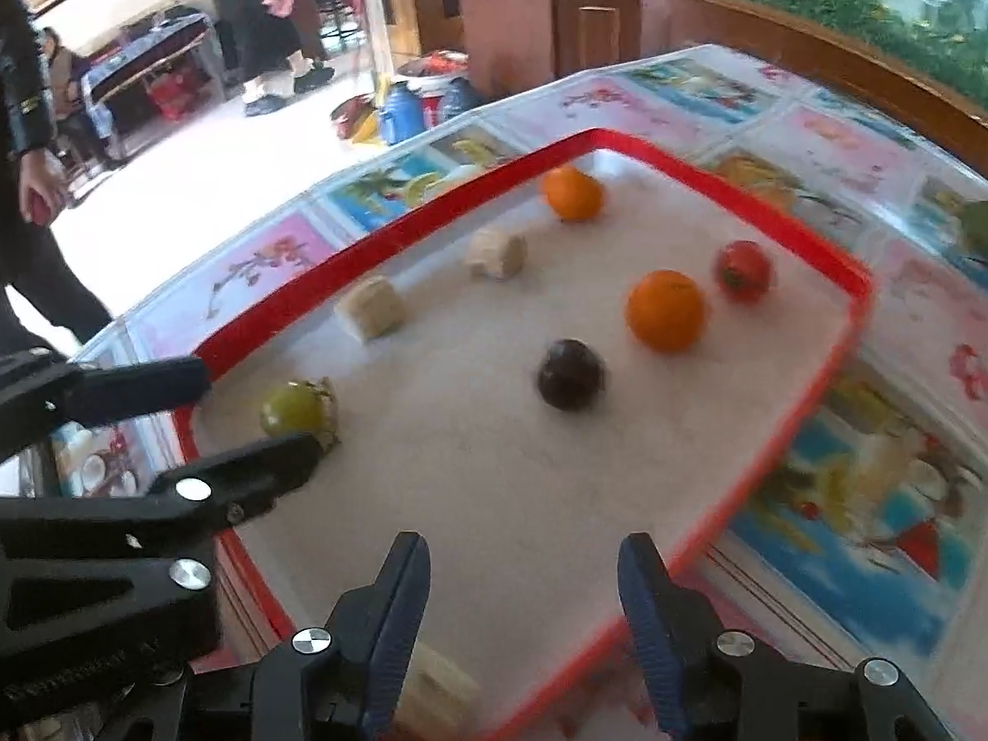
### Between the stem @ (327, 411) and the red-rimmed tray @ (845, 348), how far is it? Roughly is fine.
22 cm

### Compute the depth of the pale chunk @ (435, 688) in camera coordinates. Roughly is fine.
12 cm

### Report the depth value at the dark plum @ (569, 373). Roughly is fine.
19 cm

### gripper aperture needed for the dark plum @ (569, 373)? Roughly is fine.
3 cm

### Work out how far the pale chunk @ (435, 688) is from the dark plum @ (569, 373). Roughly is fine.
12 cm

